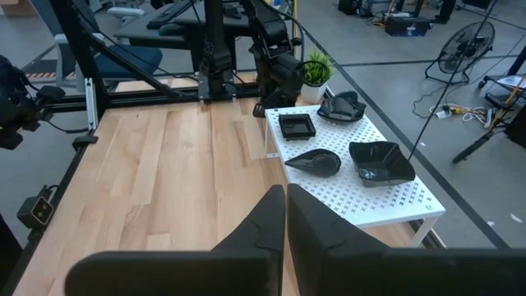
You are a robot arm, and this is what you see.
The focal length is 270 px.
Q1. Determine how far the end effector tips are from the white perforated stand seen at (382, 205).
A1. Distance is 35.1 cm.

